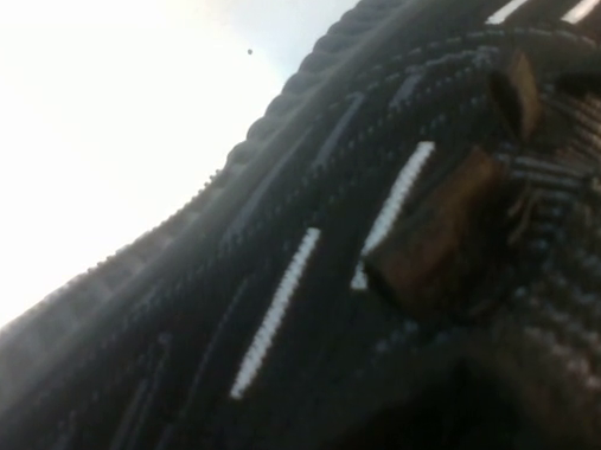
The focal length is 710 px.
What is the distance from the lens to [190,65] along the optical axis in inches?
17.02

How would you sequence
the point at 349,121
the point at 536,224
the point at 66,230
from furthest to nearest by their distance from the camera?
the point at 66,230, the point at 349,121, the point at 536,224

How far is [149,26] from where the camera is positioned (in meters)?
0.44

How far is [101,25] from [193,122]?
0.08 metres

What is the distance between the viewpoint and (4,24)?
44.1cm

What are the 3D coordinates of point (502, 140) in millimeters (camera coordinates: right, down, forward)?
(28, -12, 99)

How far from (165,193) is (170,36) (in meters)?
0.10

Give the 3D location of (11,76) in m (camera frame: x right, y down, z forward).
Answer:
(-0.173, -0.089, 0.435)

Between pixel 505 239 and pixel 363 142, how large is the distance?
1.14 inches

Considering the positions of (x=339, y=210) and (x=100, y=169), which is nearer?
(x=339, y=210)

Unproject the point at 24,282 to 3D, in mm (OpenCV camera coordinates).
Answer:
(-157, 33, 412)

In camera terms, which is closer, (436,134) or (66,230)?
(436,134)

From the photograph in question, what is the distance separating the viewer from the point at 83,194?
42.0cm

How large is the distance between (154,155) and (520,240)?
35.7cm

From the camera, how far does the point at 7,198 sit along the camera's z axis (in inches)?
16.58

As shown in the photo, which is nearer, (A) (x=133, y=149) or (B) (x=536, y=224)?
(B) (x=536, y=224)

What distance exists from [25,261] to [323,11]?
22.9 centimetres

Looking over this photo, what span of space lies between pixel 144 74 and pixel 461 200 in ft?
1.22

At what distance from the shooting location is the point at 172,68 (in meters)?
0.43

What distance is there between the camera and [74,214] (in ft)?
1.37

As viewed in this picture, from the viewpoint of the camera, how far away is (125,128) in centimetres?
42.7

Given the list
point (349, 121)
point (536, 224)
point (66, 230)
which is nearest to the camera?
point (536, 224)

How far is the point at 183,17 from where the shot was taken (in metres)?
0.44
